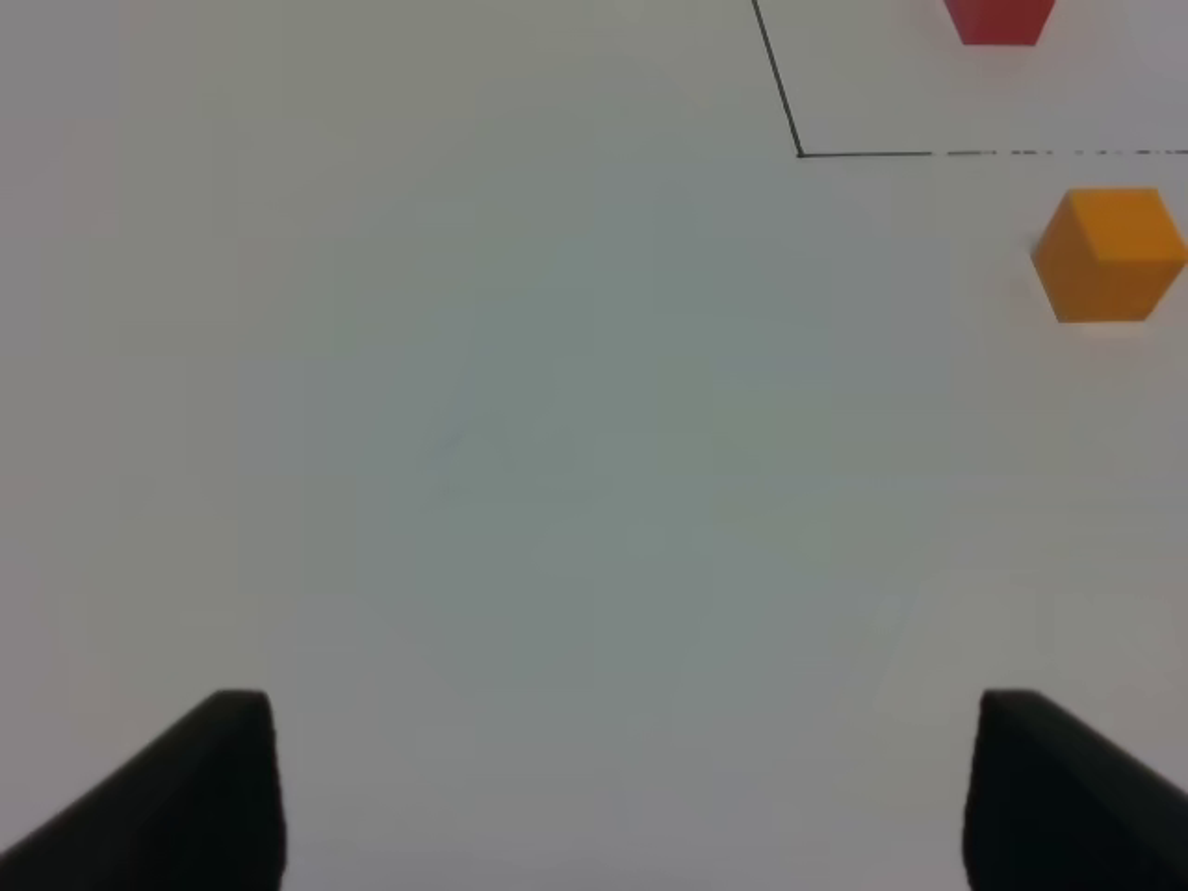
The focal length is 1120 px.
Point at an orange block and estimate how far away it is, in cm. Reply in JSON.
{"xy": [1110, 251], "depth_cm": 46.0}
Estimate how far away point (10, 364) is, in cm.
42.5
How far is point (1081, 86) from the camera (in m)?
0.593
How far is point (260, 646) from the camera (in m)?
0.361
